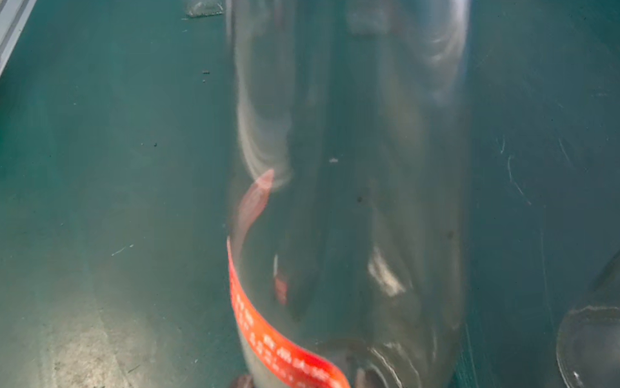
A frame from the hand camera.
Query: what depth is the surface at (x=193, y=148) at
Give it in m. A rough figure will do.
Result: Around 0.38 m
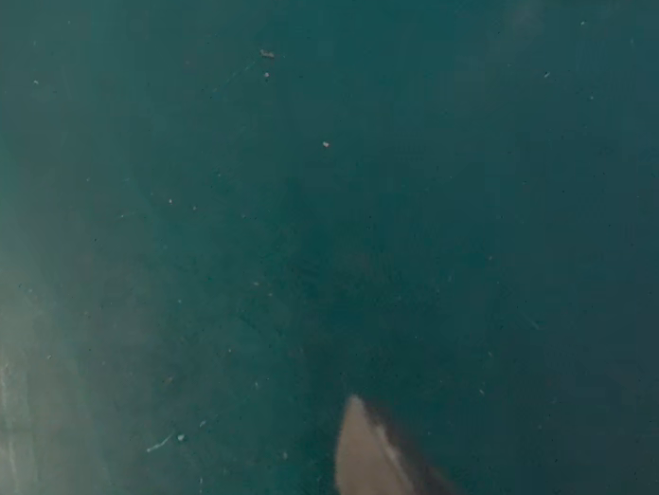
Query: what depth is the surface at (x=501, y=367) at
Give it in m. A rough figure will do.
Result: Around 0.33 m
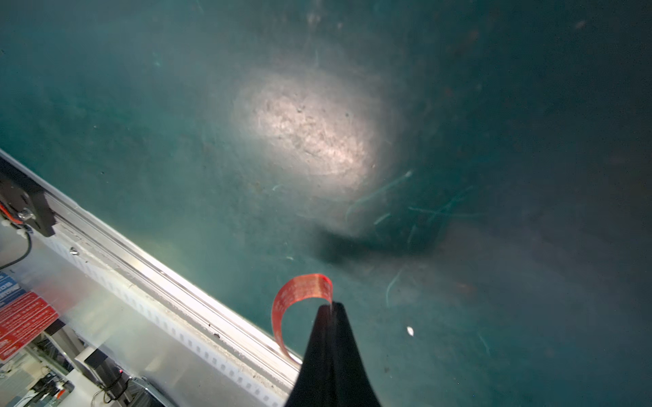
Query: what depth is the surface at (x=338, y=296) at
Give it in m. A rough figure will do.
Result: Around 0.13 m
